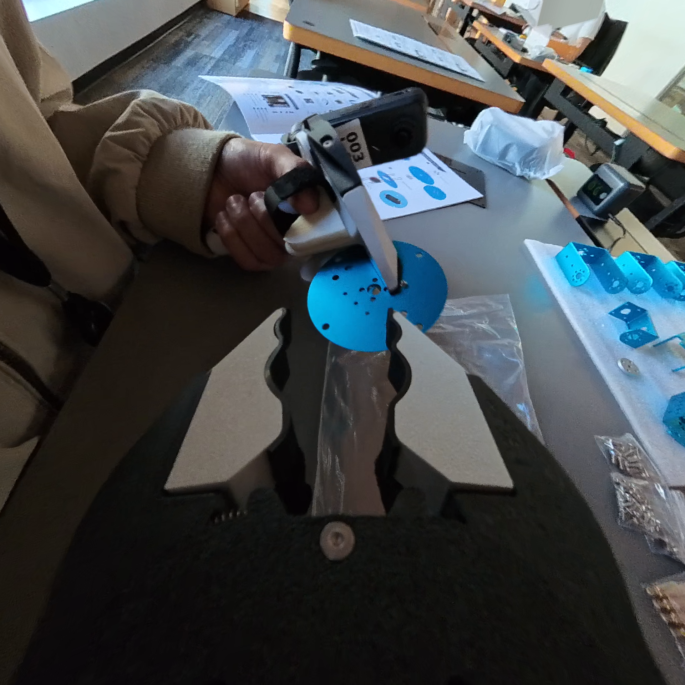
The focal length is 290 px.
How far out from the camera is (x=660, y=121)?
128.3cm

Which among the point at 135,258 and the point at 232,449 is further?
the point at 135,258

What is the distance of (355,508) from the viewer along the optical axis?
0.175 metres

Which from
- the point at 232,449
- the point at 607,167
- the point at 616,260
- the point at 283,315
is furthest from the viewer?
the point at 607,167

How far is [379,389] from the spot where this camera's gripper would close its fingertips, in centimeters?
9.3

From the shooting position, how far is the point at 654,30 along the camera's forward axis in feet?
11.709

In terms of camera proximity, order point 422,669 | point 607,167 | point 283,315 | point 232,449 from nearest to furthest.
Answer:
point 422,669
point 232,449
point 283,315
point 607,167

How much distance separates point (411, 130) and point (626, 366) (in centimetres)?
31.0

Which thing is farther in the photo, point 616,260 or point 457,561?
point 616,260

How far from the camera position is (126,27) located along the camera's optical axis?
81.43 inches

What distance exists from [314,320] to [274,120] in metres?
0.403

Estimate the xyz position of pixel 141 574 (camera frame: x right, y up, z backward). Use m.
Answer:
(-0.032, -0.037, -0.045)

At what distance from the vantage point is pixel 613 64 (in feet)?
13.017

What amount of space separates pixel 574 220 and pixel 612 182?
0.310 feet

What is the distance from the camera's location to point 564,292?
1.141 feet

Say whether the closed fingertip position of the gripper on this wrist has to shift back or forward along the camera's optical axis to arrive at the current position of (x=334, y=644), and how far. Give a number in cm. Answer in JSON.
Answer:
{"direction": "back", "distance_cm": 11.3}

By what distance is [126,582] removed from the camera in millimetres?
48

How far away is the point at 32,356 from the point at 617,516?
1.301ft

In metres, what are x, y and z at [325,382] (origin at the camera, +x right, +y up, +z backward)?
(-0.013, -0.031, -0.216)

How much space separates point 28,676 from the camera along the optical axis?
3.9 centimetres

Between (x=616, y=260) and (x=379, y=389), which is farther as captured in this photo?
(x=616, y=260)

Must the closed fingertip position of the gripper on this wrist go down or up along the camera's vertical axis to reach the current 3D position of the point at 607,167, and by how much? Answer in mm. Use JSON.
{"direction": "up", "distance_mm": 288}

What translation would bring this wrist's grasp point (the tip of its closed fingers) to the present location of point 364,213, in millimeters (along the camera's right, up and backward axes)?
(13, 59, -13)

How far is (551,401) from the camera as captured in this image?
25.6 centimetres

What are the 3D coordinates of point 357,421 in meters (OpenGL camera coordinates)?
(0.011, -0.057, -0.206)

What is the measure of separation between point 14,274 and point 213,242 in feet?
0.368

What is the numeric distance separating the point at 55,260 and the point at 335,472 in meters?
0.227
